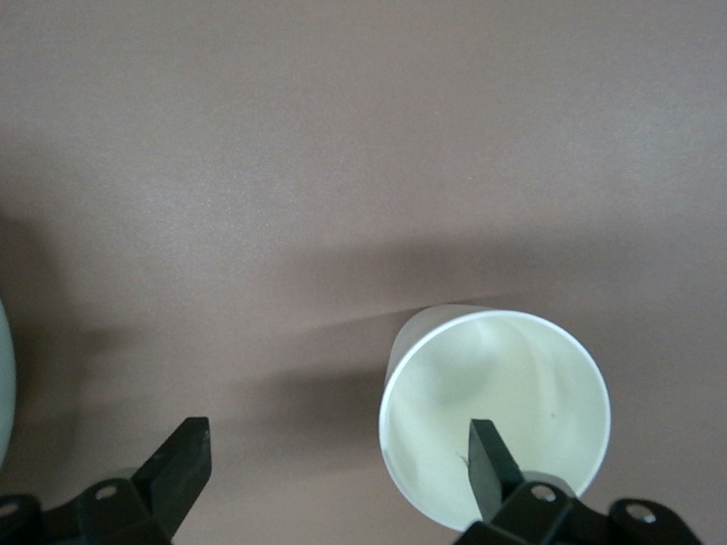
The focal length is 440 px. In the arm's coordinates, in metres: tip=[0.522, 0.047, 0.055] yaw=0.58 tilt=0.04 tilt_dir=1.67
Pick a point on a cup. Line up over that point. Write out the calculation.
Cup: pixel (466, 362)
Going straight down, the gripper lands at: (344, 392)
Offset right in the image ≈ 0.063 m
Offset up in the image ≈ 0.015 m
Image right, in the arm's axes = (cos(yaw), sin(yaw)) = (cos(0.58), sin(0.58)) = (0.836, 0.548)
Image up, in the arm's axes = (-sin(yaw), cos(yaw)) = (-0.548, 0.836)
Move = offset right * image right + offset up * image up = 0.063 * (0.836, 0.548) + 0.015 * (-0.548, 0.836) = (0.044, 0.047) m
Target = tip + move = (0.522, 0.047) + (0.044, 0.047) = (0.566, 0.094) m
Length of the move = sqrt(0.044^2 + 0.047^2) = 0.064 m
Lined up already (within 0.02 m)? 0.064 >= 0.02, so no
